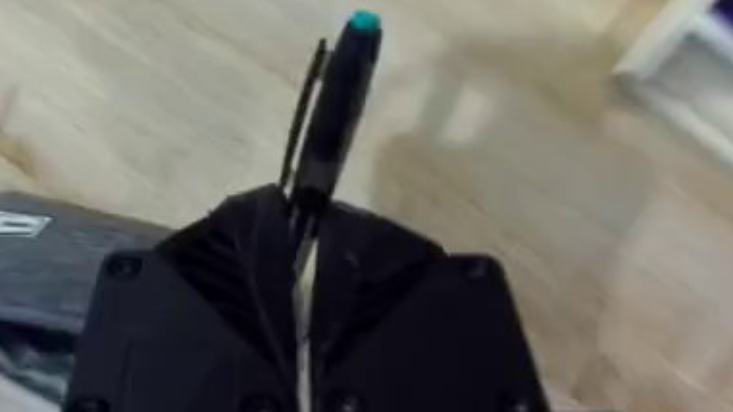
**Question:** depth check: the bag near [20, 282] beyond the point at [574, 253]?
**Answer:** No.

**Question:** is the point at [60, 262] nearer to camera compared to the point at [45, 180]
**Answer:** Yes.

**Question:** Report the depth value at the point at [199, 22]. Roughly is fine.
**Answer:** 43 cm.

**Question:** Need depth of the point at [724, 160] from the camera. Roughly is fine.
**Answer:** 42 cm.

